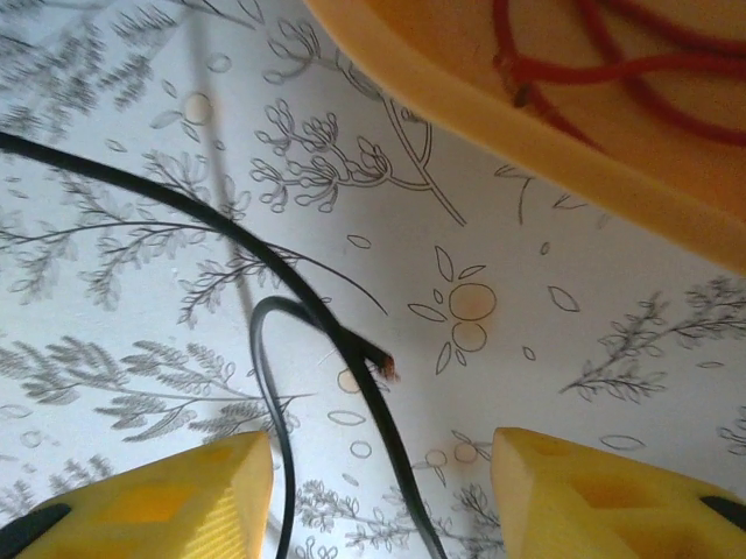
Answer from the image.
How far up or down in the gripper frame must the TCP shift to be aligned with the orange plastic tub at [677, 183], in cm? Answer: up: 4.7 centimetres
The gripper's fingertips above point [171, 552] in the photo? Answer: yes
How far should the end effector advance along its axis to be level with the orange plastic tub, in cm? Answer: 3.9 centimetres
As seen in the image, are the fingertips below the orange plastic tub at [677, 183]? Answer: yes
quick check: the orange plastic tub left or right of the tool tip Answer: right
